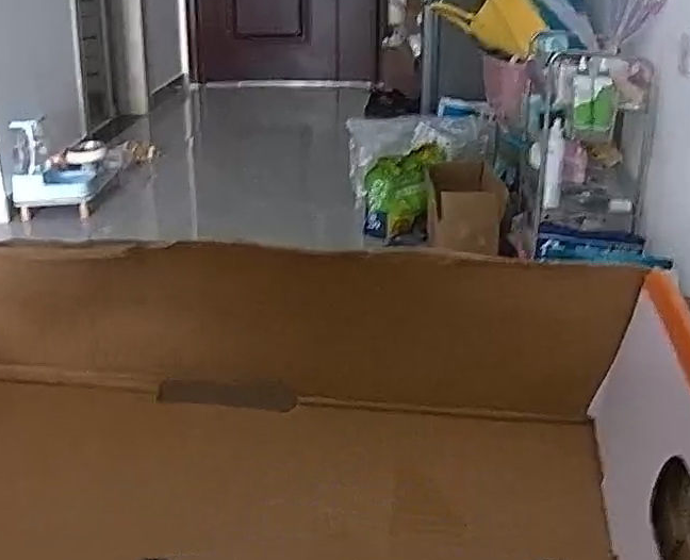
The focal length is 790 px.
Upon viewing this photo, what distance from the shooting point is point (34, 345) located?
327 mm

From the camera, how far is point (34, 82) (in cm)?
284.8

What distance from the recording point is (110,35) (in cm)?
367.4

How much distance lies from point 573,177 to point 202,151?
204.7 centimetres

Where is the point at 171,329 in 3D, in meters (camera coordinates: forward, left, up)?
(0.313, 0.069, -0.019)

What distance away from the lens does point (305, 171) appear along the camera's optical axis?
3.15 m

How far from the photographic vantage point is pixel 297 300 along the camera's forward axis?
11.82 inches

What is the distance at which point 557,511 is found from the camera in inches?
10.20

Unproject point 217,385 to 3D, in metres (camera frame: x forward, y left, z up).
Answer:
(0.319, 0.052, -0.043)

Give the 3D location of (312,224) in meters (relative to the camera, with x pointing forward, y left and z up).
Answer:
(2.653, 0.108, 0.187)

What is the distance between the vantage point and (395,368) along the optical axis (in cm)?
30.7

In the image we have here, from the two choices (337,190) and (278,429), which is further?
(337,190)

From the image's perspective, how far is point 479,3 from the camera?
2466 mm

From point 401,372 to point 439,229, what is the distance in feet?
6.07

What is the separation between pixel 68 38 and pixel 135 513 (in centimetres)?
327.0

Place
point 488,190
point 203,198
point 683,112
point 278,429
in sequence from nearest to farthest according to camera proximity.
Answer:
point 278,429
point 683,112
point 488,190
point 203,198

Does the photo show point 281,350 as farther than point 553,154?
No

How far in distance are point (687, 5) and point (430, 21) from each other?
1356 mm

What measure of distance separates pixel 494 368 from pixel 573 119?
1.50 metres

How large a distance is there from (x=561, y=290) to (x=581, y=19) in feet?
6.41

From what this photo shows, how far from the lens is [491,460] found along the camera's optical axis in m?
0.28

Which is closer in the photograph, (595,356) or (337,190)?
(595,356)

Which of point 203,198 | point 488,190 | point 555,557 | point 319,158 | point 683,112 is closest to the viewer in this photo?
point 555,557
